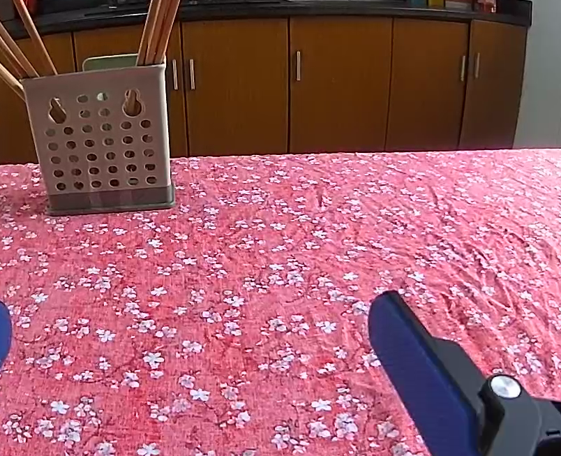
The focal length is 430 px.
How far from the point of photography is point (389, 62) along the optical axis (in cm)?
150.1

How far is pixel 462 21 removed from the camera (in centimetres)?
147.3

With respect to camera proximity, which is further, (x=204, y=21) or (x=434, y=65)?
(x=434, y=65)

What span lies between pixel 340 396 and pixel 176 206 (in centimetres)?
25.2

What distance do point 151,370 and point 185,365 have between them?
2.0 cm

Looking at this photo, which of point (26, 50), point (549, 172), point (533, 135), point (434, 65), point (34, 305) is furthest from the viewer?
point (533, 135)

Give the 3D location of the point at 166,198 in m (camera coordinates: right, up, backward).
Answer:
(-0.109, 0.028, -0.402)

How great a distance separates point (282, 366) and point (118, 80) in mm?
258

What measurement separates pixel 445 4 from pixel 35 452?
2093 mm

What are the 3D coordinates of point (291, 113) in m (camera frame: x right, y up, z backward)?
(0.045, 0.408, -1.521)

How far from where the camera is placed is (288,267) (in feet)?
1.096

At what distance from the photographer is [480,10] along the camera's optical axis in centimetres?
155.6

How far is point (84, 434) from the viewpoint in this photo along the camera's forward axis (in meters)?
0.192

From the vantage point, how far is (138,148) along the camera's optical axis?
0.366 meters

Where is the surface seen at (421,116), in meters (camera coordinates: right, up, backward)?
(0.584, 0.429, -1.647)

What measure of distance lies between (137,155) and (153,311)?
0.157 metres

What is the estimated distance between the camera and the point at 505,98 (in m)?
1.695

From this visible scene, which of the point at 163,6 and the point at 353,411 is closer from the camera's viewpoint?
the point at 353,411

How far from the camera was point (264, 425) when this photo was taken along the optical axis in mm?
214

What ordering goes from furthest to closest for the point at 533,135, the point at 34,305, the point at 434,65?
the point at 533,135, the point at 434,65, the point at 34,305

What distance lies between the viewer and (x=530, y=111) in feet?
5.506

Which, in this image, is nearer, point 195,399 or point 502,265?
point 195,399

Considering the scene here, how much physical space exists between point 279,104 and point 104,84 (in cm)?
122.0
